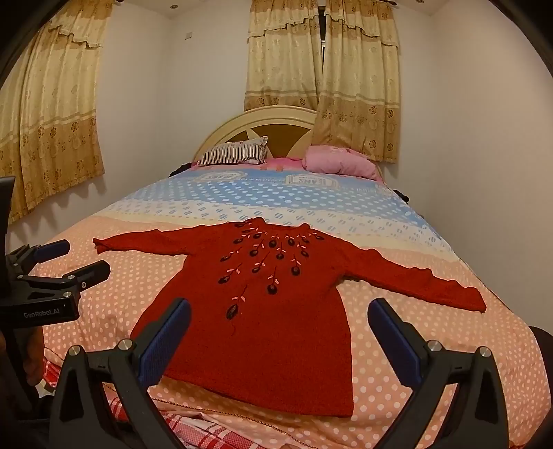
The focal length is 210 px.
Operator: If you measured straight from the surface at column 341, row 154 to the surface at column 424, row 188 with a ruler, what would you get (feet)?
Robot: Roughly 3.6 ft
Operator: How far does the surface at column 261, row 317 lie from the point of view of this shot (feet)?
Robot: Roughly 1.1 ft
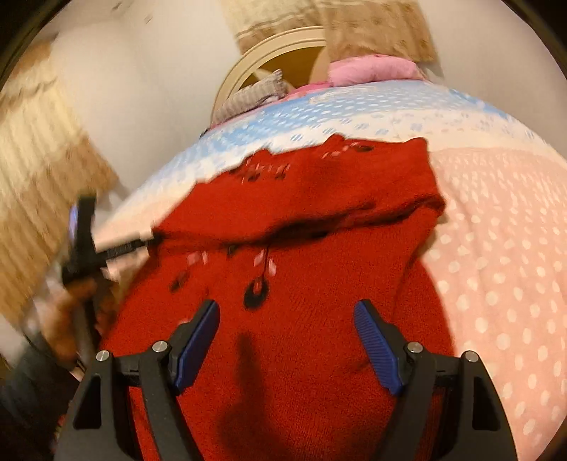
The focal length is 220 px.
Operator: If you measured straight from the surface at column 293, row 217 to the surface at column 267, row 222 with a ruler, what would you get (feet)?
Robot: Roughly 0.1 ft
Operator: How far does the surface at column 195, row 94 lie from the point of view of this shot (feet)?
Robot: Roughly 5.4 ft
